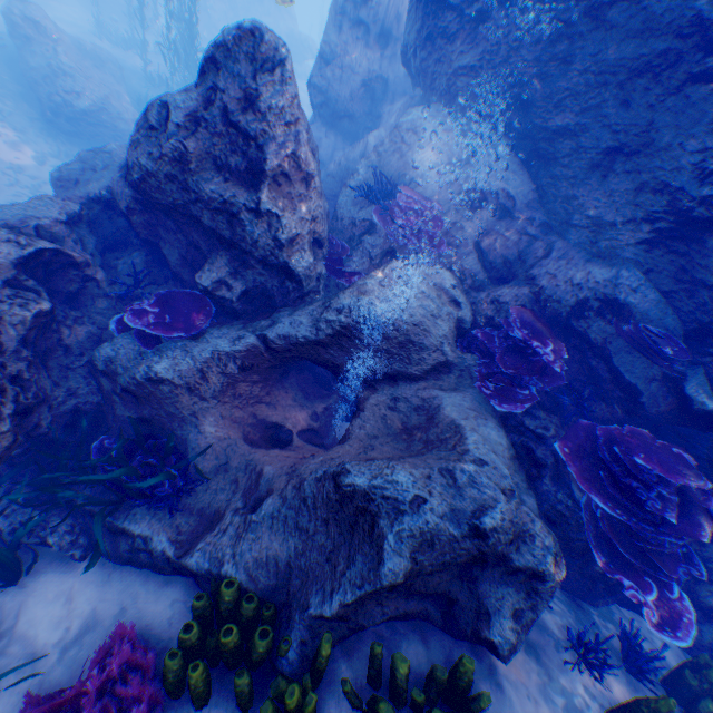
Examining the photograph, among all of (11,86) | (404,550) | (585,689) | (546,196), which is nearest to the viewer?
(404,550)

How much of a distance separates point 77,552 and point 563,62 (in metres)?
9.60

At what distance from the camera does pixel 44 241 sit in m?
4.55

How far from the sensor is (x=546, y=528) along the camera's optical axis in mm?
3947

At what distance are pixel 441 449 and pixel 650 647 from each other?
438 cm

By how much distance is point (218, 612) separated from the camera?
11.2 feet

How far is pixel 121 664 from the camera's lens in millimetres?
3232

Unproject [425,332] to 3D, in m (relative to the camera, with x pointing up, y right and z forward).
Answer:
(0.32, 0.91, 4.74)

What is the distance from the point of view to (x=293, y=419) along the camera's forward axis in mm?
5770

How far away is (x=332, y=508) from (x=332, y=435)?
2725 mm

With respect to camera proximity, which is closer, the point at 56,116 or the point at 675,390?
the point at 675,390

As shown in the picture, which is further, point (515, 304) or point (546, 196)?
point (546, 196)

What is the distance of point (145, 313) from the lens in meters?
4.77

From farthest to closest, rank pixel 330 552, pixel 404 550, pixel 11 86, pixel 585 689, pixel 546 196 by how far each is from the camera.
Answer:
pixel 11 86 → pixel 546 196 → pixel 585 689 → pixel 330 552 → pixel 404 550

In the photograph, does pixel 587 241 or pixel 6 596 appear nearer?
pixel 6 596

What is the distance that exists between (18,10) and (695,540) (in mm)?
26274

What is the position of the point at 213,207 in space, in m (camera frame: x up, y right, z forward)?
(1.93, -1.85, 4.62)

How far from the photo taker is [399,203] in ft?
19.6

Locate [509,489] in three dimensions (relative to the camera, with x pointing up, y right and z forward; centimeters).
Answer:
(-139, 160, 373)

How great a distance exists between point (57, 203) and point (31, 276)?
1581 millimetres

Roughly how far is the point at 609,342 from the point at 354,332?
3.90 meters

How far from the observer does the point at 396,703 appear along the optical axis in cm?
320

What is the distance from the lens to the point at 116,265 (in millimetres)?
5973
